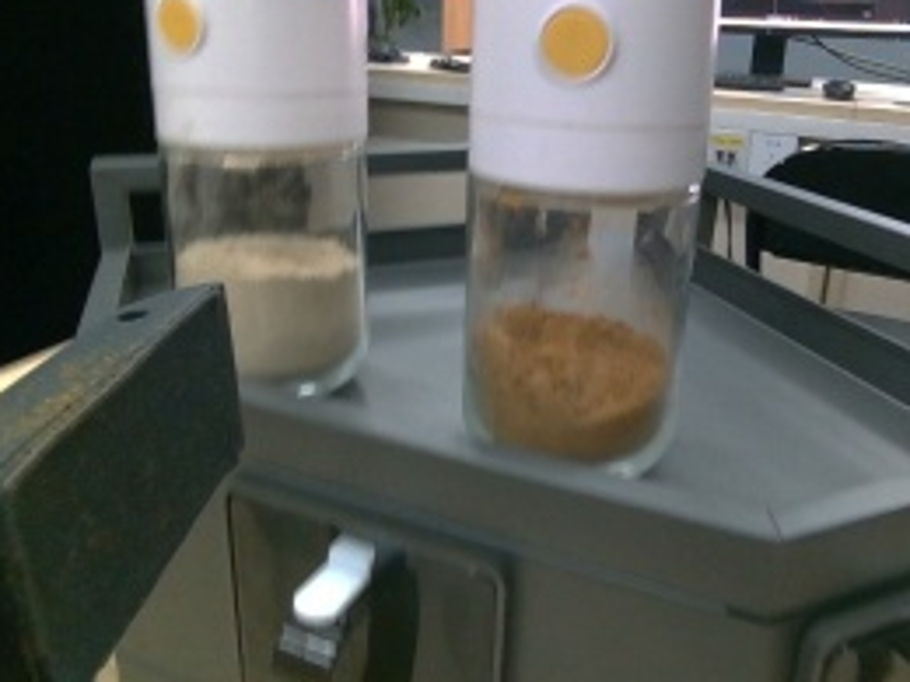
In the camera image, which way does the gripper travel when it goes straight from the white-capped jar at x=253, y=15 over to the round yellow button at x=575, y=33: right or left?
right

Filling the blank in 'the round yellow button at x=575, y=33 is to the ___ of the white-capped jar', which word makes it true, right or left?
right

